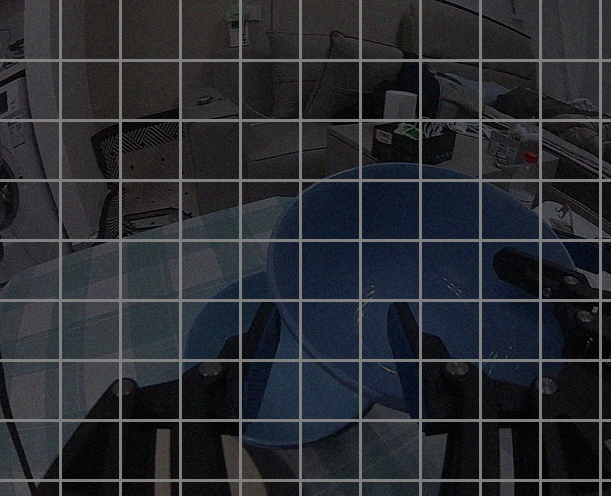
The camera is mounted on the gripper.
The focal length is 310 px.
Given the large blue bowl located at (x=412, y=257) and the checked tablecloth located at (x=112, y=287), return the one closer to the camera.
The large blue bowl
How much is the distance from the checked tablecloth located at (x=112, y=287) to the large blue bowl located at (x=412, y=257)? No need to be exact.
43 centimeters
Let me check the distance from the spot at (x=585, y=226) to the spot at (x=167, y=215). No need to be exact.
175 centimeters
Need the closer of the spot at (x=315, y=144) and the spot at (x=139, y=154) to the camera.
The spot at (x=315, y=144)
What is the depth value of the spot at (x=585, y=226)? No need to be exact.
67 centimeters
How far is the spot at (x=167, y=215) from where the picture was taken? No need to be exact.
141 centimeters
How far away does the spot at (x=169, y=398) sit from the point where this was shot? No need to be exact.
7 centimeters
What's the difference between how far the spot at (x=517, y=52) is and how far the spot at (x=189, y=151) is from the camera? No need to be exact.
104 centimeters
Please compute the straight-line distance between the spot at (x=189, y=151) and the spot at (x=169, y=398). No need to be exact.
99 centimeters
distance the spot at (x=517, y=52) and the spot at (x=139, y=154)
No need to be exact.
329 centimeters
